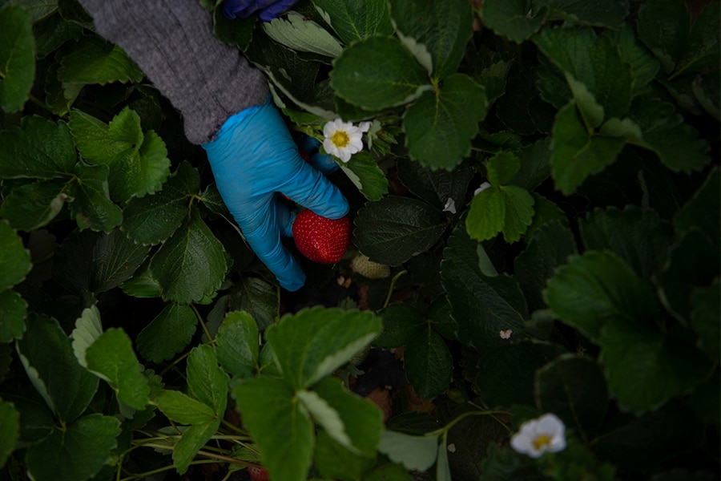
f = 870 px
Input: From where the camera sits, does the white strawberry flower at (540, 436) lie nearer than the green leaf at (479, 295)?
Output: Yep.
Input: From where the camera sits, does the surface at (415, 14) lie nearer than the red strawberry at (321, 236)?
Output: Yep.
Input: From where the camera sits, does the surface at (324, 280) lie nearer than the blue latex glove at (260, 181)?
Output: Nope.
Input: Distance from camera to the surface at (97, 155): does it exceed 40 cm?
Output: Yep.
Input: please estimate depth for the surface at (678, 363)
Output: 21.4 in.
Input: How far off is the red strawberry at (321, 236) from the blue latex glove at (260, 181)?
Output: 3.0 in.
